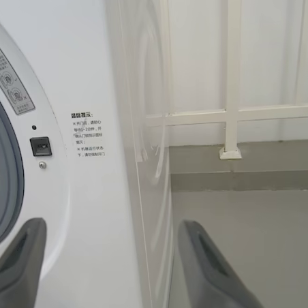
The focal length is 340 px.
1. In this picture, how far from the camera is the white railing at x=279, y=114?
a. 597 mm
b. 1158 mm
b
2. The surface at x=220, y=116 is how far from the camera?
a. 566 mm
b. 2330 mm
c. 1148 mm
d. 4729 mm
c
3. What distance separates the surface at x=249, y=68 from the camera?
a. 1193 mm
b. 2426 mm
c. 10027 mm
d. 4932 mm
a
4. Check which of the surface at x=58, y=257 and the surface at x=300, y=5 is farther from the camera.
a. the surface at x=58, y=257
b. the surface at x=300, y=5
b
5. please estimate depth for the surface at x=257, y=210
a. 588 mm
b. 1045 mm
b
